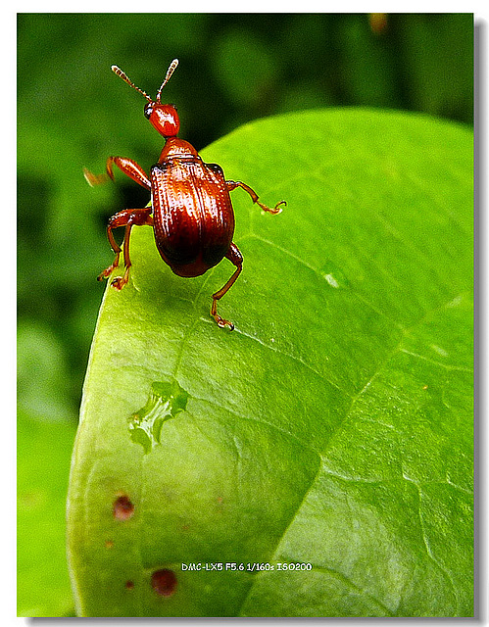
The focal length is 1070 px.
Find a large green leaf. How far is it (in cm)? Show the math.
Pixel: (292, 392)
Edges: (198, 615), (406, 118)
Size in pixels = sqrt((406 - 198)**2 + (615 - 118)**2) = 539 px
Real size ~ 2.2 cm
Distance from the camera = focal length * real size / size in pixels = 1070 * 2.2 / 539 = 4.4 cm
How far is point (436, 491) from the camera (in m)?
0.044
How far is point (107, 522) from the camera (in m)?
0.041
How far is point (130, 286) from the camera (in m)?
0.044
